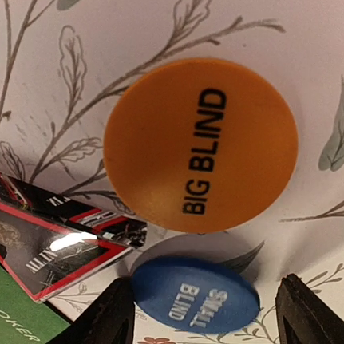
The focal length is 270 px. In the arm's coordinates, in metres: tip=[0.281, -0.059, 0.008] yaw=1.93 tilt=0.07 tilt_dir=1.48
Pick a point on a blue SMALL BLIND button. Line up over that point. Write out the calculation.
Blue SMALL BLIND button: pixel (195, 300)
Where the gripper would land: (205, 290)
Gap right in the picture ≈ -0.004 m
Gap up in the picture ≈ 0.000 m
Picture right, in the arm's axes = (cos(yaw), sin(yaw)) = (cos(1.93), sin(1.93)) = (-0.352, 0.936)
Picture up, in the arm's axes = (-sin(yaw), cos(yaw)) = (-0.936, -0.352)
Move = gap right × picture right + gap up × picture up = -0.004 × (-0.352, 0.936) + 0.000 × (-0.936, -0.352) = (0.001, -0.004) m
New position = tip + move = (0.281, -0.059) + (0.001, -0.004) = (0.282, -0.063) m
Length of the move = √(0.001² + (-0.004)²) = 0.004 m
Lined up to begin with (within 0.02 m)? 0.004 < 0.02, so yes
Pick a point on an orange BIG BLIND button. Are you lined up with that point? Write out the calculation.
Orange BIG BLIND button: pixel (200, 144)
Where the gripper would land: (205, 290)
Gap right in the picture ≈ -0.001 m
Gap up in the picture ≈ 0.061 m
Picture right, in the arm's axes = (cos(yaw), sin(yaw)) = (cos(1.93), sin(1.93)) = (-0.352, 0.936)
Picture up, in the arm's axes = (-sin(yaw), cos(yaw)) = (-0.936, -0.352)
Move = gap right × picture right + gap up × picture up = -0.001 × (-0.352, 0.936) + 0.061 × (-0.936, -0.352) = (-0.057, -0.022) m
New position = tip + move = (0.281, -0.059) + (-0.057, -0.022) = (0.224, -0.081) m
Length of the move = √((-0.057)² + (-0.022)²) = 0.061 m
Lined up (within 0.02 m)? 0.061 ≥ 0.02, so no
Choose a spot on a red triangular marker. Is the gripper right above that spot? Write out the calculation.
Red triangular marker: pixel (33, 240)
Where the gripper would land: (205, 290)
Gap right in the picture ≈ -0.052 m
Gap up in the picture ≈ 0.035 m
Picture right, in the arm's axes = (cos(yaw), sin(yaw)) = (cos(1.93), sin(1.93)) = (-0.352, 0.936)
Picture up, in the arm's axes = (-sin(yaw), cos(yaw)) = (-0.936, -0.352)
Move = gap right × picture right + gap up × picture up = -0.052 × (-0.352, 0.936) + 0.035 × (-0.936, -0.352) = (-0.014, -0.061) m
New position = tip + move = (0.281, -0.059) + (-0.014, -0.061) = (0.267, -0.120) m
Length of the move = √((-0.014)² + (-0.061)²) = 0.063 m
Lined up (within 0.02 m)? 0.063 ≥ 0.02, so no
